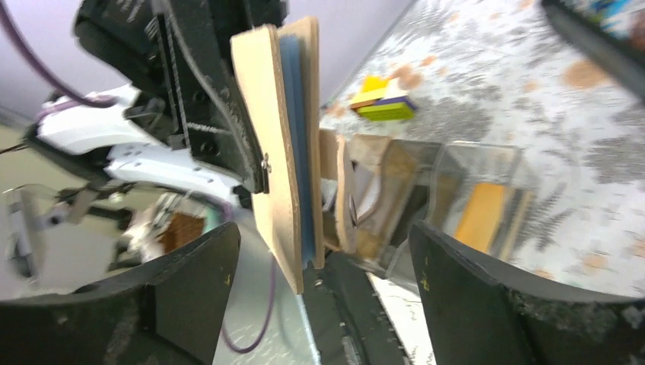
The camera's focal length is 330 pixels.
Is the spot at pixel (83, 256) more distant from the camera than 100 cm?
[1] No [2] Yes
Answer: [2]
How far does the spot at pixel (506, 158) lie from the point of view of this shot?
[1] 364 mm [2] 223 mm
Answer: [1]
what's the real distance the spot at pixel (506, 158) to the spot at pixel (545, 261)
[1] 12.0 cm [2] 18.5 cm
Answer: [1]
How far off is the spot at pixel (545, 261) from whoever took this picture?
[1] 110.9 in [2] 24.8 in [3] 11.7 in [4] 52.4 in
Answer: [3]
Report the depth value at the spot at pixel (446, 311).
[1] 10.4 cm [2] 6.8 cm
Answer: [1]
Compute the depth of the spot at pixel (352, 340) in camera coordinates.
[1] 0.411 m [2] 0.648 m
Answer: [1]
